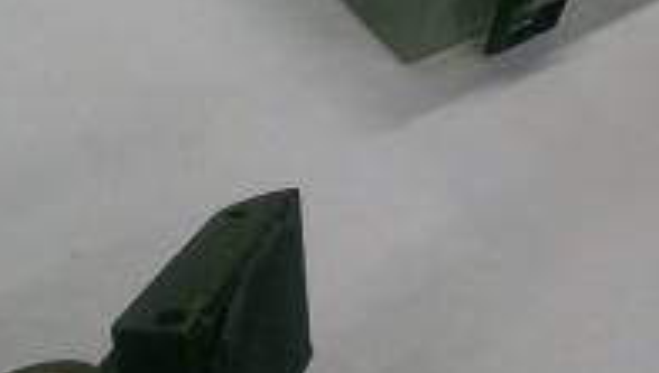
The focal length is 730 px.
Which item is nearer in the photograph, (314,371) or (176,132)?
(314,371)

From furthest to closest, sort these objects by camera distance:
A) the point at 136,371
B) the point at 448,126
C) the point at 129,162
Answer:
the point at 448,126, the point at 129,162, the point at 136,371

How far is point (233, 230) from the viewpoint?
9.0 centimetres

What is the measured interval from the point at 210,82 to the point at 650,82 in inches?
5.27

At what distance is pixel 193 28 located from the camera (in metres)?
0.198

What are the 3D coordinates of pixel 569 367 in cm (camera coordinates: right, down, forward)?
(5.4, 4.1, 15.8)

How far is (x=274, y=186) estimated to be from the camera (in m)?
0.174

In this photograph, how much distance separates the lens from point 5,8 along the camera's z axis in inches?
7.52

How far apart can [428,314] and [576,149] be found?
0.072 meters

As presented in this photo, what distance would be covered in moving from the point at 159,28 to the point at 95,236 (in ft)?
0.205

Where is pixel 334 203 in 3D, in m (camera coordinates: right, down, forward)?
(0.002, 0.004, 0.173)

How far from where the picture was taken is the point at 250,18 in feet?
0.668

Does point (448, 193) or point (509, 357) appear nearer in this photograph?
point (509, 357)

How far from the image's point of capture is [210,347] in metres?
0.070

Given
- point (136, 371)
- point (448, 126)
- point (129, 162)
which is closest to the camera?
point (136, 371)

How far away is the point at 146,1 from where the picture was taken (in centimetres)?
20.0

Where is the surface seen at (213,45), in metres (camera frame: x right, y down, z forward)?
(-0.028, -0.035, 0.196)

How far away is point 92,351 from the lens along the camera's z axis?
0.144 m

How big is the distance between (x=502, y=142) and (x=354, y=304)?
66 millimetres

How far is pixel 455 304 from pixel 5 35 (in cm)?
12.1

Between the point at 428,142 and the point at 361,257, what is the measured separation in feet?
0.133

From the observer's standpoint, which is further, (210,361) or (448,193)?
(448,193)

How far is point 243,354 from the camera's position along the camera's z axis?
0.260ft
